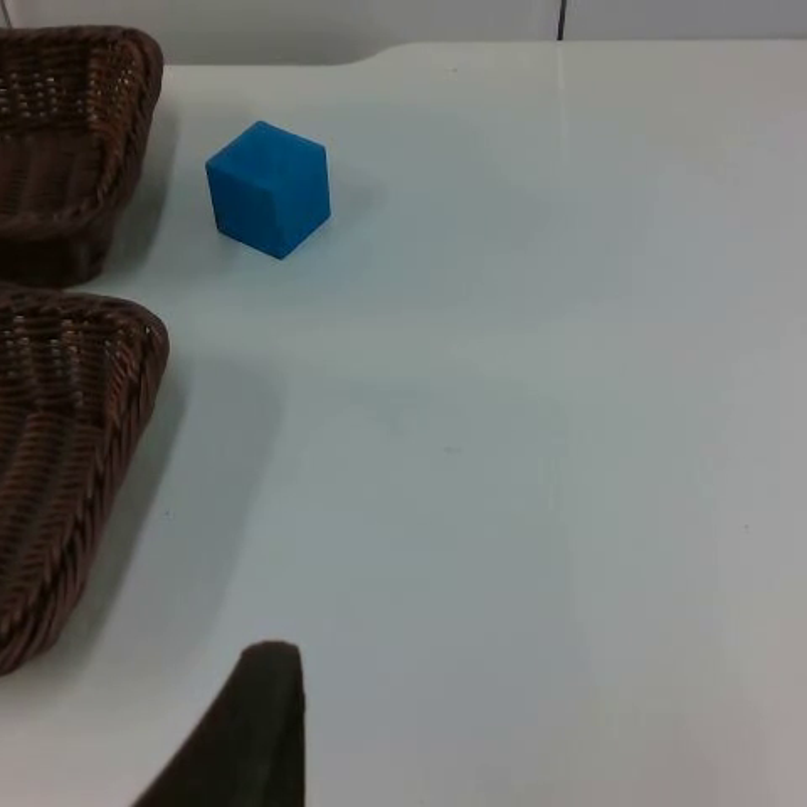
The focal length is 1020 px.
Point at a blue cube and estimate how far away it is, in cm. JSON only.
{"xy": [269, 177], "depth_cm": 55.6}
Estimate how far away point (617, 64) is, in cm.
69.8
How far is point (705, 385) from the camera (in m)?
0.508
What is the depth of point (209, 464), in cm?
49.2
